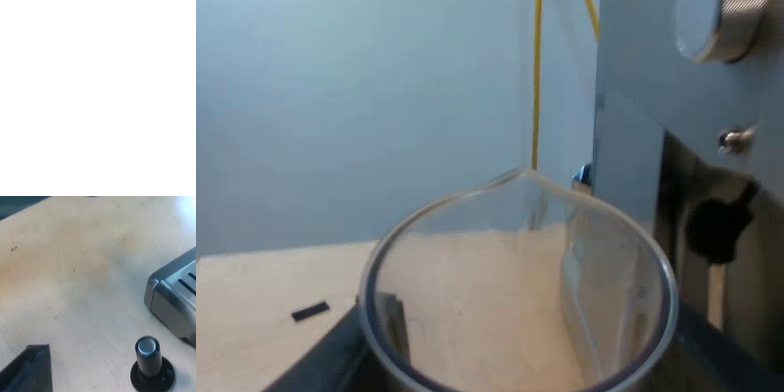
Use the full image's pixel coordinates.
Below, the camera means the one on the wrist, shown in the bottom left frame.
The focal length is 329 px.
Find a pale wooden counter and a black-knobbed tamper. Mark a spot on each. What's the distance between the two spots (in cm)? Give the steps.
Pale wooden counter: pixel (53, 272), depth ≈ 52.7 cm
Black-knobbed tamper: pixel (150, 366), depth ≈ 34.0 cm
Difference across the image ≈ 17.5 cm
Depth difference = 52.7 - 34.0 = 18.7 cm
Straight-line distance = √(difference across the image² + depth difference²) = √(17.5² + 18.7²) = 25.6 cm
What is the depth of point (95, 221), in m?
0.603
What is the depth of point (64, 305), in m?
0.478
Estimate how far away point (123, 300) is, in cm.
46.6
